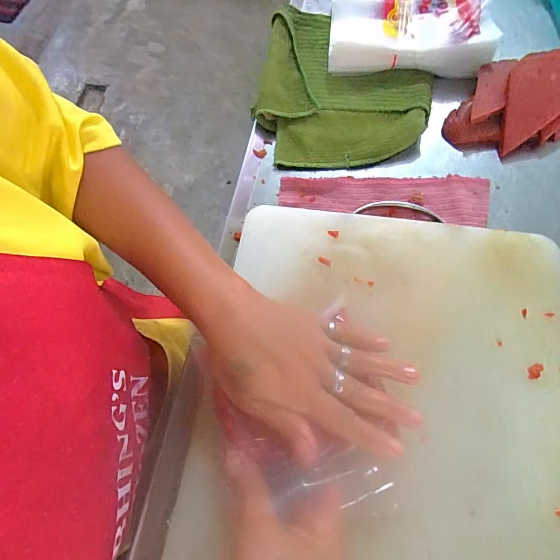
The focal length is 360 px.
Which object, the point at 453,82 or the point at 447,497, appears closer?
the point at 447,497

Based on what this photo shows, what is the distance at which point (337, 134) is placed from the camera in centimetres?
39.9

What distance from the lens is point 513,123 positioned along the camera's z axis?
36.0cm

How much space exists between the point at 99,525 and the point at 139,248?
0.17 meters

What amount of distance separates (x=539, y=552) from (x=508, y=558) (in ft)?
0.07

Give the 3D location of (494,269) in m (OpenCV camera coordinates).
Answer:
(0.191, -0.010, 0.309)

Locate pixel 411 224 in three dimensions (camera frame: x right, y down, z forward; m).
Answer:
(0.127, -0.053, 0.335)

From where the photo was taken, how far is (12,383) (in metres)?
0.16

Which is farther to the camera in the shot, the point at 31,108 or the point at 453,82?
the point at 453,82

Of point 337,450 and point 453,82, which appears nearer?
point 337,450

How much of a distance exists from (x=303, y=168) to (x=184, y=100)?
130.1 cm

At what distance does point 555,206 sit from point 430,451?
275 millimetres

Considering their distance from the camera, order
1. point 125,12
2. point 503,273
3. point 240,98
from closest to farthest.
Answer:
point 503,273
point 240,98
point 125,12

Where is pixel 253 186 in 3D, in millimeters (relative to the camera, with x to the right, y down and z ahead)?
(-30, -107, 399)

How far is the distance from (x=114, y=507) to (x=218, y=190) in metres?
1.21

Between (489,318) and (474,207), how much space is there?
0.394 feet

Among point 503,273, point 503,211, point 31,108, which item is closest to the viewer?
point 31,108

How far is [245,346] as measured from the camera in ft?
0.81

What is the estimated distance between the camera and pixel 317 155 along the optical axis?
1.299 feet

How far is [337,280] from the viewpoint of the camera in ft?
1.08

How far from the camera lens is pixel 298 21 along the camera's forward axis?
454 millimetres

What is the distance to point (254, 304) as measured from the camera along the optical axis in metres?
0.27

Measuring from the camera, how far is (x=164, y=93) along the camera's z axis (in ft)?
4.86
